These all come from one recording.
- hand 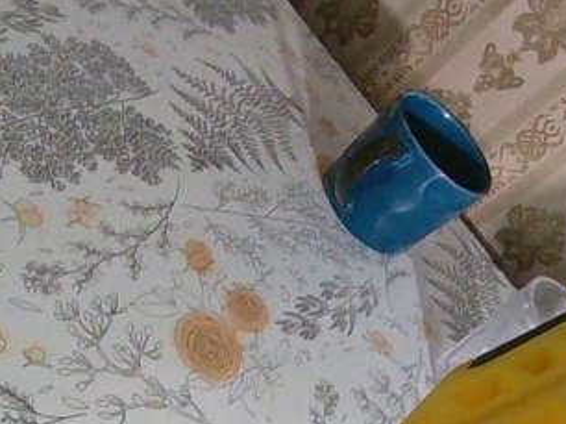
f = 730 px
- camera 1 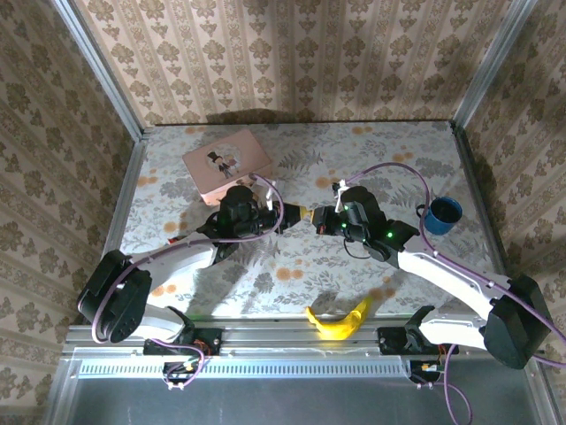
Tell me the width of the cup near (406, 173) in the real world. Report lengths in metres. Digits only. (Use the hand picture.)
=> 0.113
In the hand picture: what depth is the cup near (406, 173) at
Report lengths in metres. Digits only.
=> 0.464
